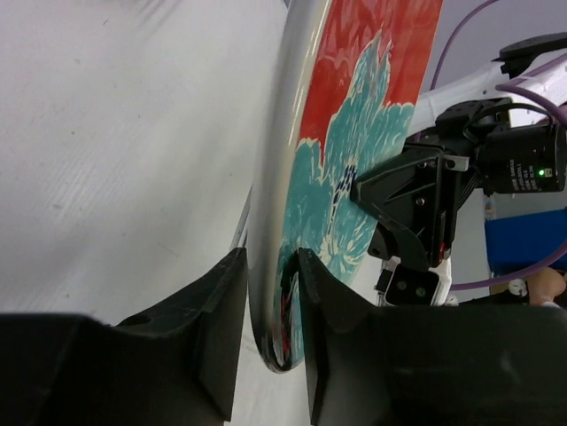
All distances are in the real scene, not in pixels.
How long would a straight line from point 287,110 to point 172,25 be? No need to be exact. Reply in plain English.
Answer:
I'd say 42 centimetres.
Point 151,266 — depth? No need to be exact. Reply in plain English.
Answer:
Approximately 37 centimetres.
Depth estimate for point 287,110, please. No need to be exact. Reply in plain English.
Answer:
Close to 10 centimetres.
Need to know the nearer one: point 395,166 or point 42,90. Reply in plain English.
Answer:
Point 395,166 sits closer.
